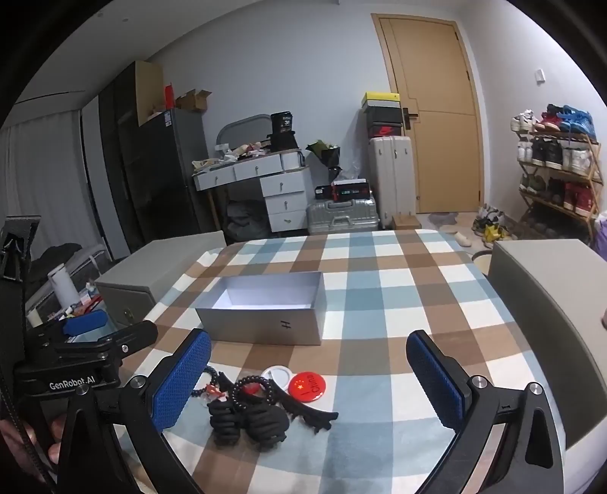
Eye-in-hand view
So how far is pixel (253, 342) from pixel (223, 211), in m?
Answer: ~2.048m
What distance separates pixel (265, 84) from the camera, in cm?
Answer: ~171.2cm
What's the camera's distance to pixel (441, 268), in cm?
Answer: ~42.3cm
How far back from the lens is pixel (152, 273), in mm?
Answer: ~526mm
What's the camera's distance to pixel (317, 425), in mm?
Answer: ~191mm
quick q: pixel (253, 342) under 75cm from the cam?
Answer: yes
